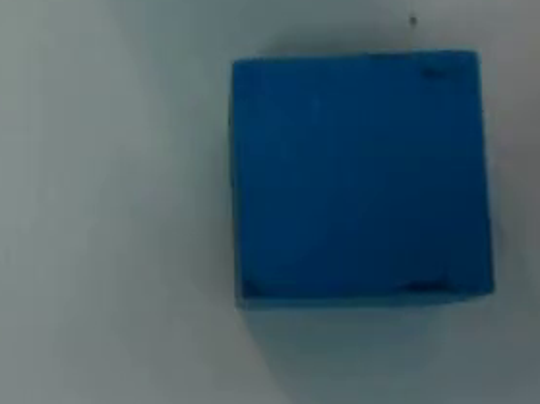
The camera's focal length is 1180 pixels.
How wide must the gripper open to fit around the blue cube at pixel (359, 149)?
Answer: 4.8 cm
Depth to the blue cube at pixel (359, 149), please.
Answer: 23.0 cm
